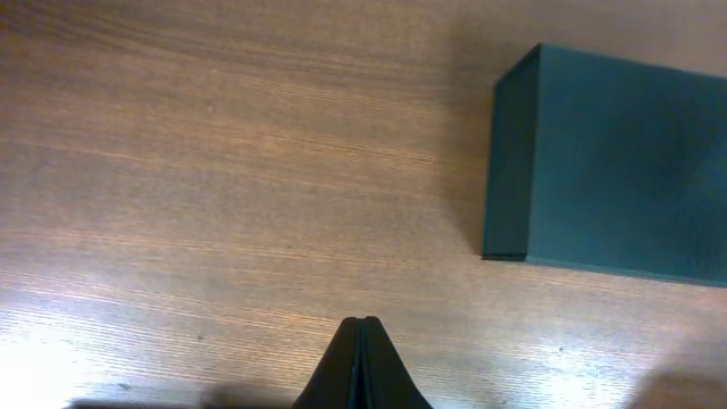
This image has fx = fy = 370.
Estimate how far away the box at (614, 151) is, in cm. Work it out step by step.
Actual size ≈ 17.9 cm
Edge pixels: (601, 270), (625, 60)
Apparent size = √((625 - 601)² + (270 - 60)²) = 211 px
Depth = focal length · actual size / apparent size = 370 · 17.9 / 211 = 31.4 cm
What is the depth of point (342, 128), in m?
0.358
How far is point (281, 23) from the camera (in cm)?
36.1
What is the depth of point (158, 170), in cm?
33.2
